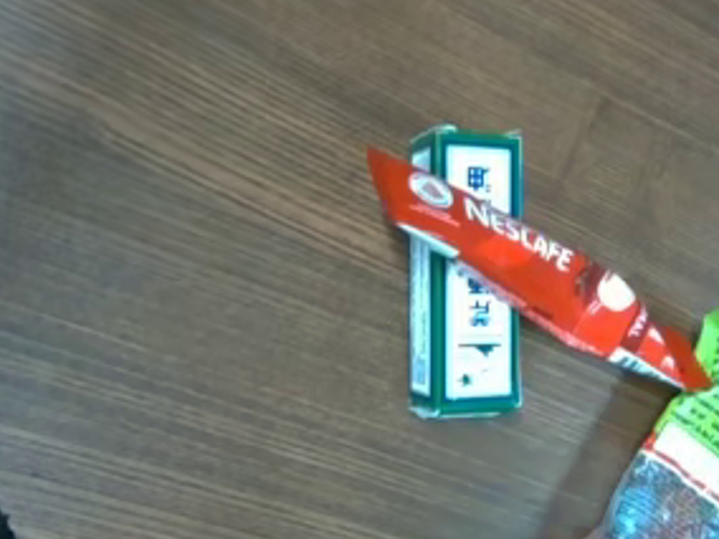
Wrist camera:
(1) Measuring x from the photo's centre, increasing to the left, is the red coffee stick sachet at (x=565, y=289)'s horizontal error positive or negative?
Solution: negative
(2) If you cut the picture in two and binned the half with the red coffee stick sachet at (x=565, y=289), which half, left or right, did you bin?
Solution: right
